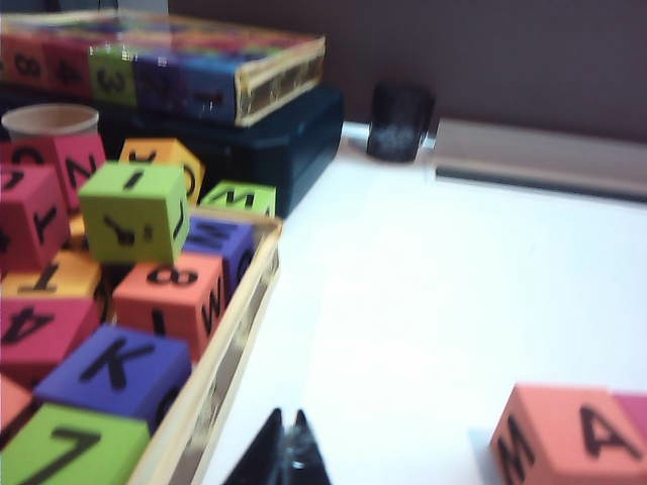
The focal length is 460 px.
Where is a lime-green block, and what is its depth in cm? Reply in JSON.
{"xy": [133, 204], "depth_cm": 27.1}
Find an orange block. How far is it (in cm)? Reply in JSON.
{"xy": [558, 434], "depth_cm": 22.2}
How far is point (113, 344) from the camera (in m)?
0.232
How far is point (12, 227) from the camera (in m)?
0.262
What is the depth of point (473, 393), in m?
0.297
